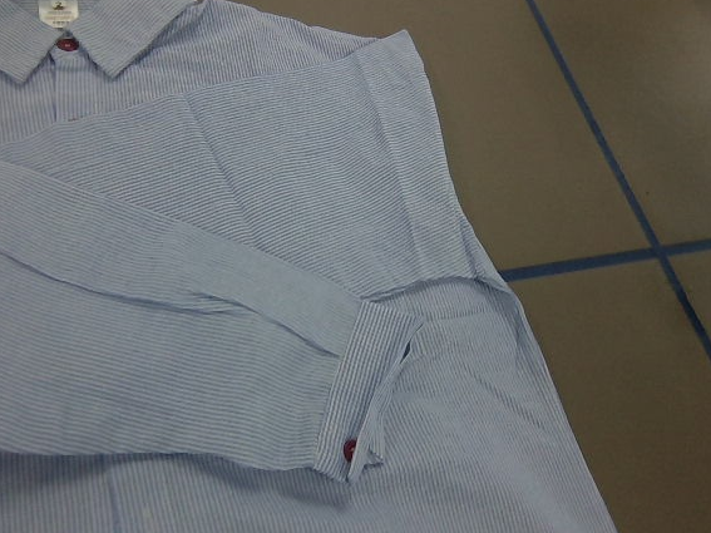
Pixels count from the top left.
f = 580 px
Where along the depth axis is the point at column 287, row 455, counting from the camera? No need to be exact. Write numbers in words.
Thirty-one centimetres.

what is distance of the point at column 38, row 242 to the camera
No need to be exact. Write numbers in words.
Thirty-three centimetres.

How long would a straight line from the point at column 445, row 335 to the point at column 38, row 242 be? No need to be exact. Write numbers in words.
Twenty-five centimetres.

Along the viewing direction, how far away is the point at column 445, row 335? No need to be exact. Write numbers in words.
Thirty-nine centimetres.

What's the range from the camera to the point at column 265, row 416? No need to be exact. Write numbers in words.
Thirty-two centimetres.

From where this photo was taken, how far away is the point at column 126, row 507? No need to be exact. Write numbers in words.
Twenty-nine centimetres.

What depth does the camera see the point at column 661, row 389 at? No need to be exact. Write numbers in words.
Forty-two centimetres.

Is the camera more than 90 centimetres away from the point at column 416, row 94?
No.

